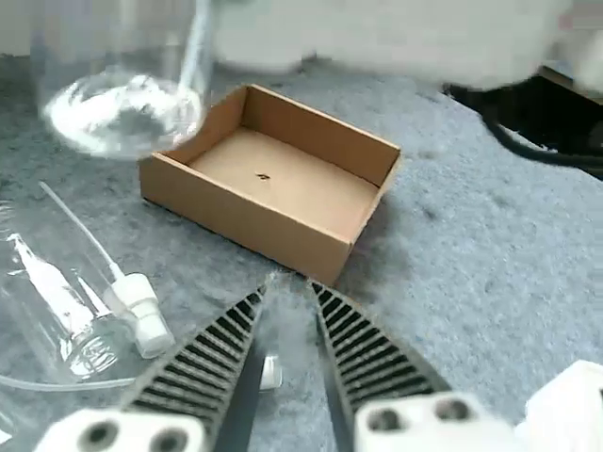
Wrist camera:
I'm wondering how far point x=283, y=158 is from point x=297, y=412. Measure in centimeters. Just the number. 23.7
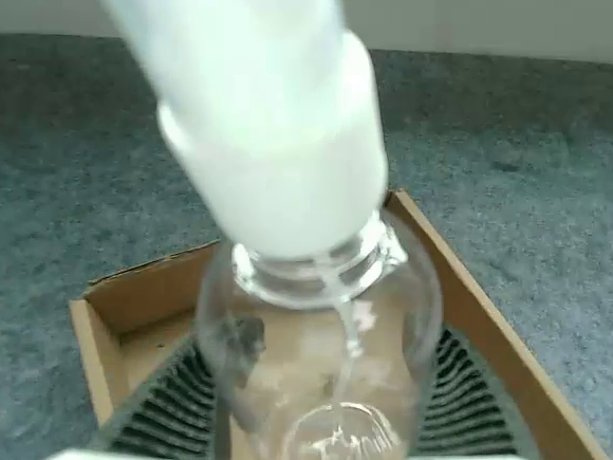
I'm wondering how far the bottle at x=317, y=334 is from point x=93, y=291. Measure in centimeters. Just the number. 13.6
